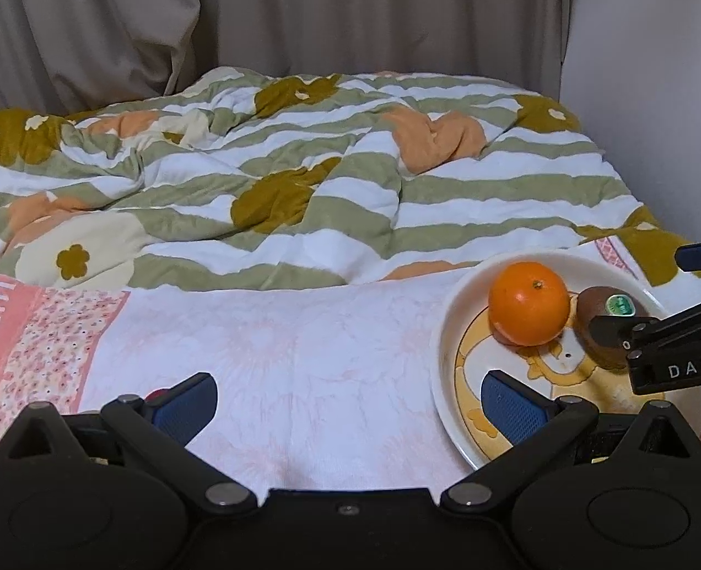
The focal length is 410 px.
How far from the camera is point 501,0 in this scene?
1010mm

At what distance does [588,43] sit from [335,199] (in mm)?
921

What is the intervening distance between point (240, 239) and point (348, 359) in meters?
0.430

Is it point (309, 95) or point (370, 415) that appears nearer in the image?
point (370, 415)

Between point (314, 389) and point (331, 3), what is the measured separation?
1.199m

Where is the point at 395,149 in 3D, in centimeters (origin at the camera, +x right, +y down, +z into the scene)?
(8.2, -24.5, 71.7)

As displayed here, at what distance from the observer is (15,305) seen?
32.2 centimetres

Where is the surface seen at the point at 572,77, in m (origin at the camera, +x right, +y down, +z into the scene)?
(0.676, -0.628, 1.000)

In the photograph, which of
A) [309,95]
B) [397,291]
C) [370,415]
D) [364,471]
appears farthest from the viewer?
[309,95]

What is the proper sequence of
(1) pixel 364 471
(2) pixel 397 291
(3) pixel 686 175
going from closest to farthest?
1. (1) pixel 364 471
2. (2) pixel 397 291
3. (3) pixel 686 175

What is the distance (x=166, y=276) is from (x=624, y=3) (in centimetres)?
117.4

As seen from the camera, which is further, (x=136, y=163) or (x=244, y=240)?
(x=136, y=163)

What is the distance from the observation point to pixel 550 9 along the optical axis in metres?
0.923

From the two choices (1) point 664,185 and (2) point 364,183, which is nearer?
(2) point 364,183

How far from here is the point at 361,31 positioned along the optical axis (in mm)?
1106

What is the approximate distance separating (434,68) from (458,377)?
4.096 ft

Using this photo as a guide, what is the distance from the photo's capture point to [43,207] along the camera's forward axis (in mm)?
683

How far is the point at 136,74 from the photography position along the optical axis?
1041 millimetres

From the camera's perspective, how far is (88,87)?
1.002m

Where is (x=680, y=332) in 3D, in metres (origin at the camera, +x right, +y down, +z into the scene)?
(0.148, 0.022, 0.139)

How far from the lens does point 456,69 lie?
1215mm

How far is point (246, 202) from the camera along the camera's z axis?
0.675 meters

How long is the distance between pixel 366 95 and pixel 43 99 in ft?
3.645
